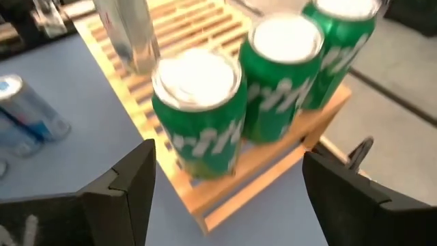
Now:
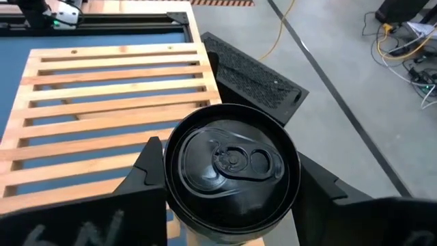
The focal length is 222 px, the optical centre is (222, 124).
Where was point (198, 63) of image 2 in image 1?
out of view
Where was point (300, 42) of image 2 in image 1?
[244, 2]
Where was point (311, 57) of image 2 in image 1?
[258, 12]
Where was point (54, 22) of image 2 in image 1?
[47, 32]
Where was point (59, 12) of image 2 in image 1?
[45, 22]
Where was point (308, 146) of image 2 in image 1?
hidden
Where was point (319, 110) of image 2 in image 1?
hidden
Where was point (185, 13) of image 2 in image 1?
out of view
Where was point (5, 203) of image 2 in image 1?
[135, 93]
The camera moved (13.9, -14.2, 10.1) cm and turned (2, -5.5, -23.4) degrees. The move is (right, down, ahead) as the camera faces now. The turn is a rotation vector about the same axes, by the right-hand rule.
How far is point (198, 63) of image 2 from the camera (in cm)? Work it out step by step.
Match in image 1: out of view, so can't triangulate
Depth ≈ 35.5 cm
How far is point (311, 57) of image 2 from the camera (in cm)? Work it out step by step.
Match in image 1: (258, 12)
Lens distortion: small
With the camera's turn undone = (258, 12) rotated by (-2, 5.5, 23.4) degrees = (320, 46)
Disparity in y = 46 - 57 = -11 px
Pixels from centre = 46 - 124 = -78 px
Depth = (focal length × move down - pixels from centre × move ahead) / disparity = (222 × (-14.2) - (-78) × 10.1) / (-11) = (-3152.4 - (-787.8)) / (-11) = -2364.6 / (-11) = 215.0 cm
